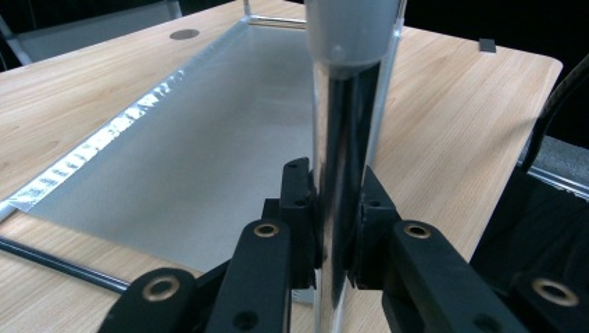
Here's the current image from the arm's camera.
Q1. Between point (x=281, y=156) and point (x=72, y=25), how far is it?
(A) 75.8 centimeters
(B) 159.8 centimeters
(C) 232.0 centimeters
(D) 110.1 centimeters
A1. B

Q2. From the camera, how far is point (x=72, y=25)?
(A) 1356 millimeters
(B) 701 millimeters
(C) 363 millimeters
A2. A

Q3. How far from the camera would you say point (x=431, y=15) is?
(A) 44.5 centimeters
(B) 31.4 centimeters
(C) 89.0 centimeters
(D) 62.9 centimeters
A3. C

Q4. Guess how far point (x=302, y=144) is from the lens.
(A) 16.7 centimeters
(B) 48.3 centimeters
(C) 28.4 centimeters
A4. C

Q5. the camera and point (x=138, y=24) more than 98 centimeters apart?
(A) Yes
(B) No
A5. A

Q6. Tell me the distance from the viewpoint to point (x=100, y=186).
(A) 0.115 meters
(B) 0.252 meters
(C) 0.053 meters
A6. B

